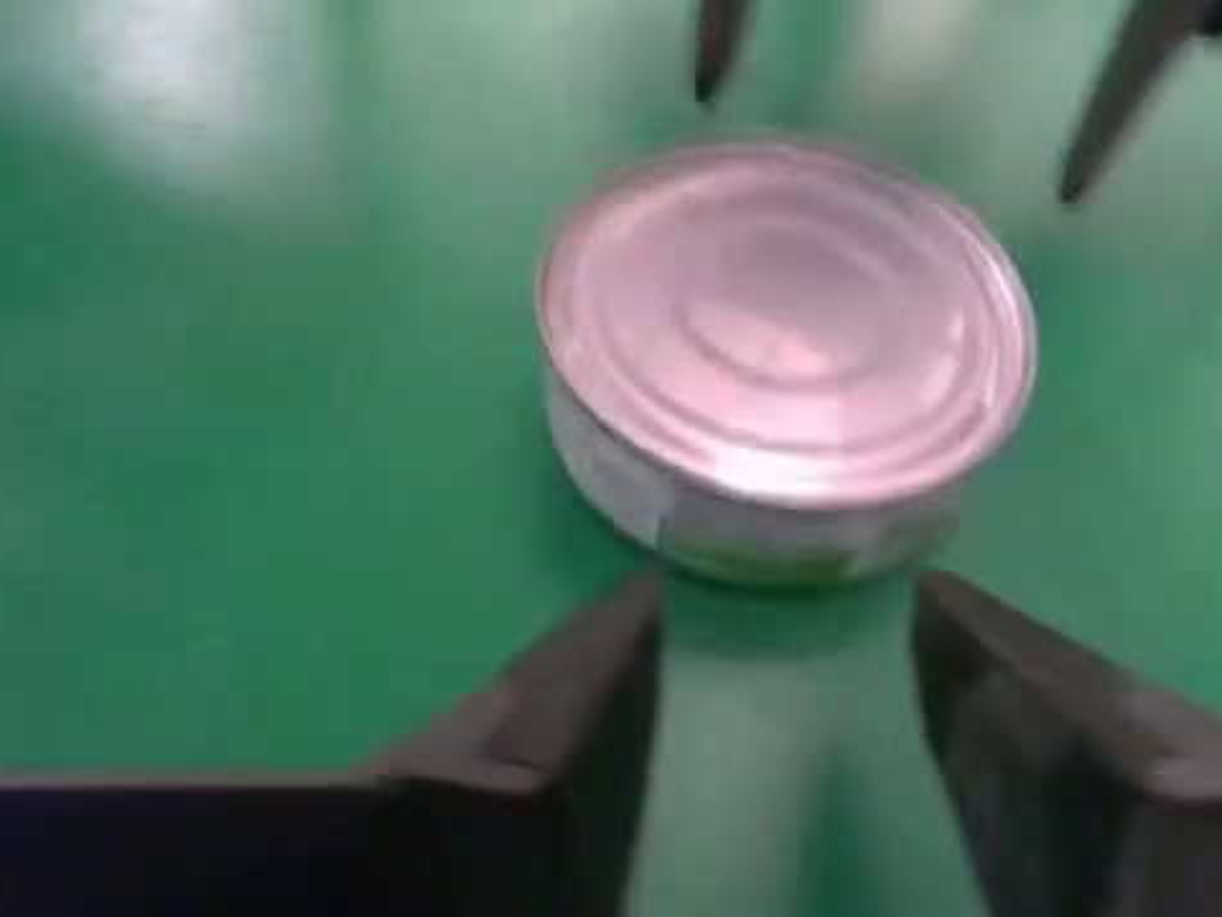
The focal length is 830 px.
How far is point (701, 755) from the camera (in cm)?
12.9
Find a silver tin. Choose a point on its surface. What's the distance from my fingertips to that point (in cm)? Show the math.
Where the fingertips would meet: pixel (798, 610), depth ≈ 11.0 cm
Silver tin: pixel (785, 314), depth ≈ 12.6 cm
Forward = object depth − fingertip depth = 12.6 − 11.0 = 1.6 cm
Right of the fingertips ≈ 0.0 cm
Down from the fingertips ≈ -4.2 cm
Total distance = √(forward² + right² + down²) = √(1.6² + 0.0² + (-4.2)²) = 4.5 cm
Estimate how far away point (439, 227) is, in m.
0.185
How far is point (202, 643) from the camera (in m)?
0.129
